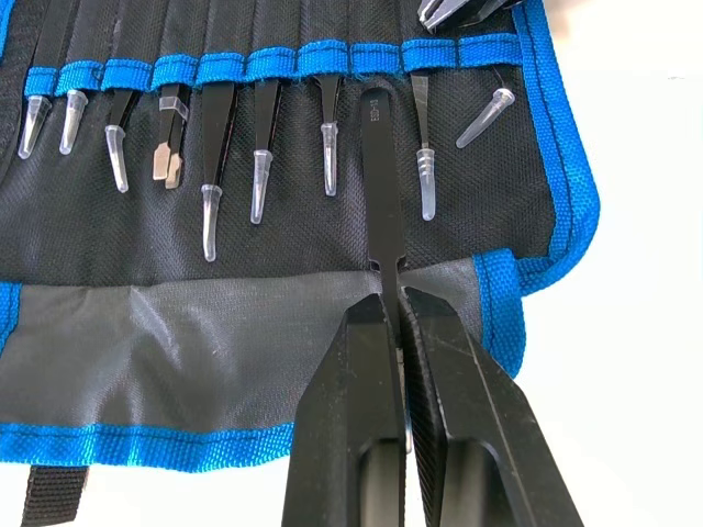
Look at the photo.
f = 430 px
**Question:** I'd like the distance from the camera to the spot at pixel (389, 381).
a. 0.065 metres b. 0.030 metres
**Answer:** a

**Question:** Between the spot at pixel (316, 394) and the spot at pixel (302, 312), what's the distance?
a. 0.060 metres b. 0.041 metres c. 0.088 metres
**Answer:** a

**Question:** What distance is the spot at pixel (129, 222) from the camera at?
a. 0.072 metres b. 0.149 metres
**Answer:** b

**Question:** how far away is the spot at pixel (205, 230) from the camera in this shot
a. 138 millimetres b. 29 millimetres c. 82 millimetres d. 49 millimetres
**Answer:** a

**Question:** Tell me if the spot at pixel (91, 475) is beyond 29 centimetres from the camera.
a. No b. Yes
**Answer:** a

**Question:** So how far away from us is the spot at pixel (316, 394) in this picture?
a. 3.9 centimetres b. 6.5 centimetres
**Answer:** b

